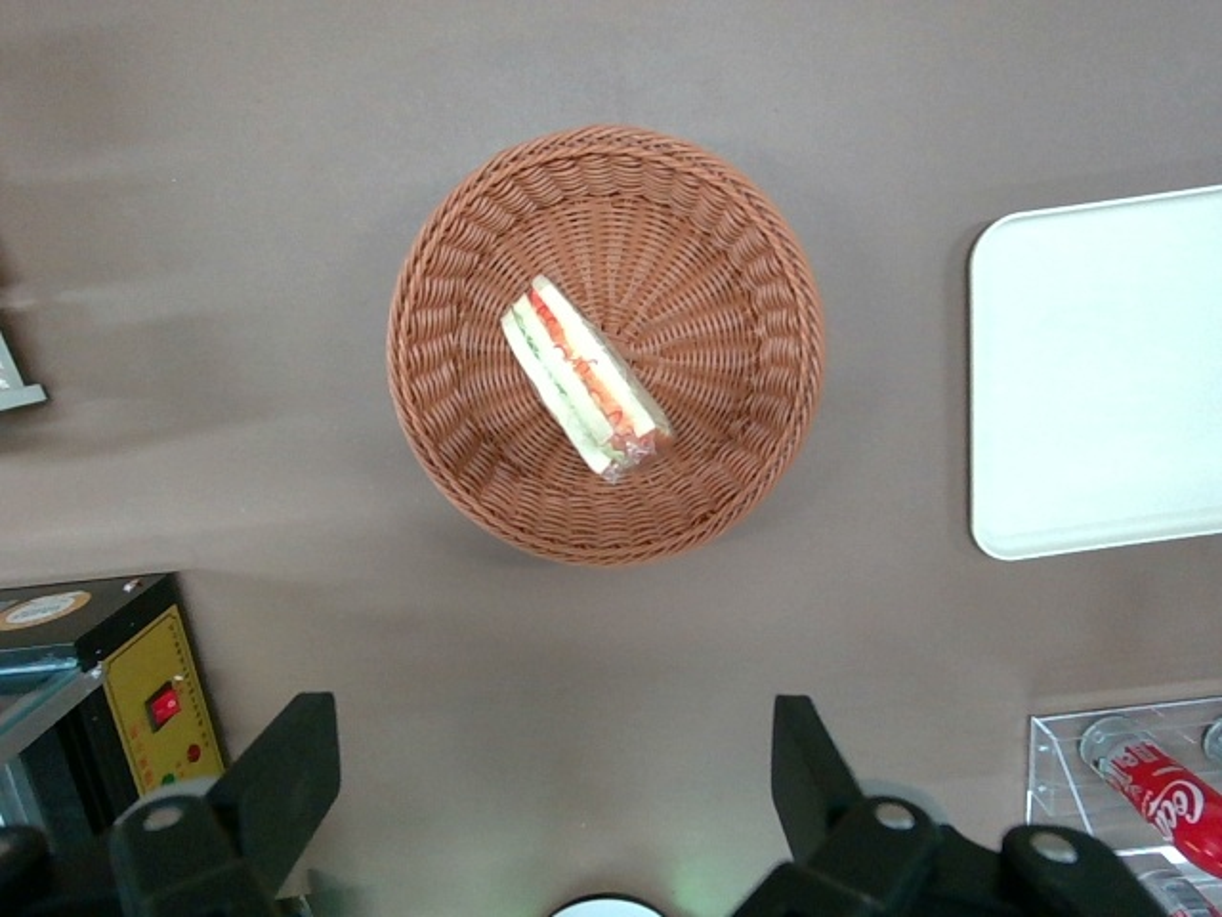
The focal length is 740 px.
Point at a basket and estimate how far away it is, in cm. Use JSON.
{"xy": [659, 239], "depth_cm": 51.5}
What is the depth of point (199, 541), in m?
0.59
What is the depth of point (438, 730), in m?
0.63
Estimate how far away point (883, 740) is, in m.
0.64
